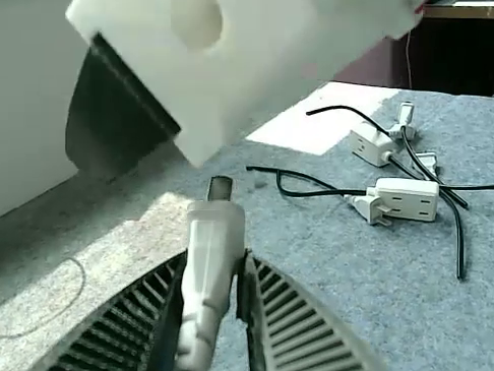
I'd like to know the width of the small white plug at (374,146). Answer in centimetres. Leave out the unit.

3.6

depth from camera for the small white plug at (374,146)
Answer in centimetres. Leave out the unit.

53.2

